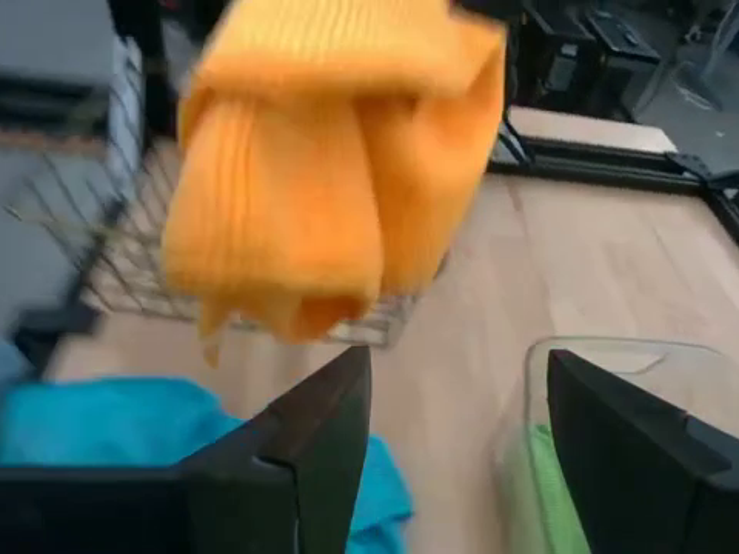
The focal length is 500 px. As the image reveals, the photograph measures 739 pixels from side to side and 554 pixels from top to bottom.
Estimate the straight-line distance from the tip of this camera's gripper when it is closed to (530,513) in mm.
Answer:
242

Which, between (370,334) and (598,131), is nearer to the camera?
(370,334)

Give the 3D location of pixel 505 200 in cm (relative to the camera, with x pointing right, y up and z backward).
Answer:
(16.6, 9.2, -59.3)

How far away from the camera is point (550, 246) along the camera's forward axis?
0.546 m

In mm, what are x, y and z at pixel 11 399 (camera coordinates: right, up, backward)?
(-236, -81, -352)

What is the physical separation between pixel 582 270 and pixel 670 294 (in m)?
0.100

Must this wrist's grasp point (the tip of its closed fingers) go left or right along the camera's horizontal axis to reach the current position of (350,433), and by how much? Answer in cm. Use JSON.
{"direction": "left", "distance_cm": 2.4}

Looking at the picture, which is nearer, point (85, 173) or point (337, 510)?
point (337, 510)

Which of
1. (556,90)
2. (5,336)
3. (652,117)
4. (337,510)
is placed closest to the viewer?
(337,510)

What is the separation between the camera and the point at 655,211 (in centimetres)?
61.9

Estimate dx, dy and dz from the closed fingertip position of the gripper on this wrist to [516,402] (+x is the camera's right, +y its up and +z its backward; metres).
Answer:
(0.103, -0.086, -0.301)

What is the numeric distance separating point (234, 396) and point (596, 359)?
1.042 ft

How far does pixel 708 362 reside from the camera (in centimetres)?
45.9

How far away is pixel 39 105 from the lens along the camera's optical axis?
57.7 cm

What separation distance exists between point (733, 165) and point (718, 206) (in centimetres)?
235.9

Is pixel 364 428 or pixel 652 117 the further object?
pixel 652 117

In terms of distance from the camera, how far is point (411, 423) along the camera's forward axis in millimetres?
385

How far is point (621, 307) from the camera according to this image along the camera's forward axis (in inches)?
19.51

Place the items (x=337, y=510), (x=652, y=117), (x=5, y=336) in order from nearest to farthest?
(x=337, y=510)
(x=5, y=336)
(x=652, y=117)

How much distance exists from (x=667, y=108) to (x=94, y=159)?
313.2cm

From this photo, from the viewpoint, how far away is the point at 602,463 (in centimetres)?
7.7

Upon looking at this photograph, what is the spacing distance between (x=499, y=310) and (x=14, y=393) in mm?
384

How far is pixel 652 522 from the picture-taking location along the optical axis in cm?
6.4

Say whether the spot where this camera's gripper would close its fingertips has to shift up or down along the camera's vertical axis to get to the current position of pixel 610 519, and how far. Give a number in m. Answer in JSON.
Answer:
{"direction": "down", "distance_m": 0.019}

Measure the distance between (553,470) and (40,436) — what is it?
327 millimetres

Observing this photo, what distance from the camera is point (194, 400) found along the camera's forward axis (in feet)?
1.132

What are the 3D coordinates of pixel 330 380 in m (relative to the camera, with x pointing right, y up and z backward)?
(-0.006, -0.018, -0.086)
